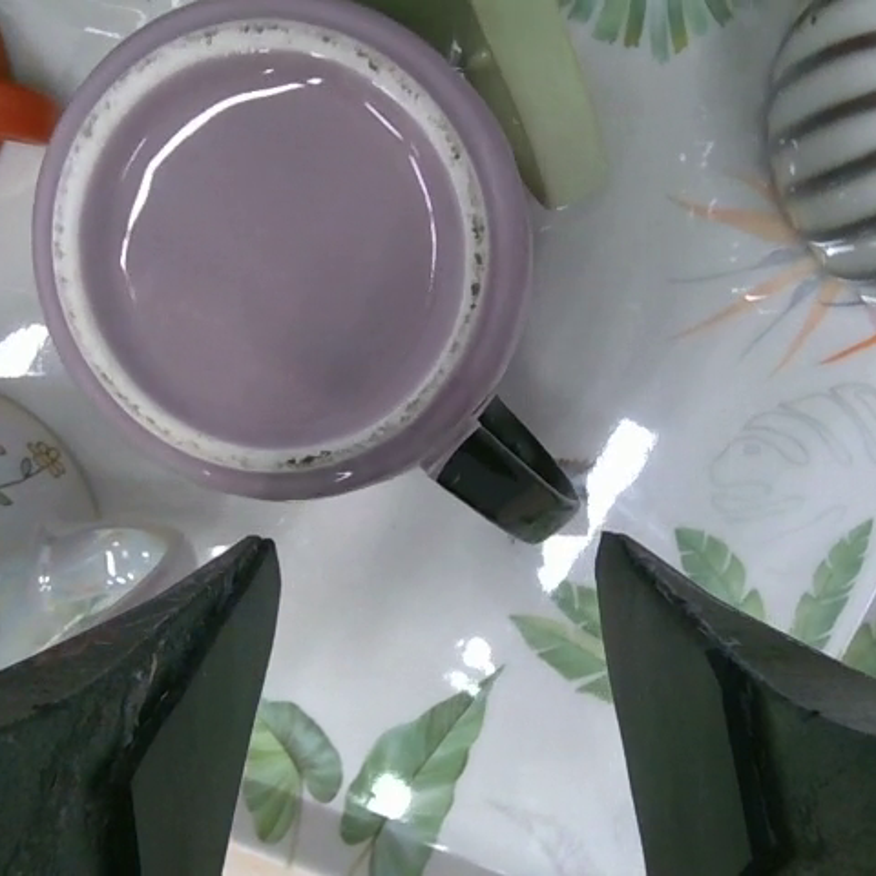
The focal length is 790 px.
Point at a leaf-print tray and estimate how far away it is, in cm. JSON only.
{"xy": [849, 477], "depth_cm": 21.5}
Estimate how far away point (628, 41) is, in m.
0.198
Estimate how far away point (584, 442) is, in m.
0.216
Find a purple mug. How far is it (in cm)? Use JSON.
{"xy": [276, 258], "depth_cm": 12.8}
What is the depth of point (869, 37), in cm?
13.9
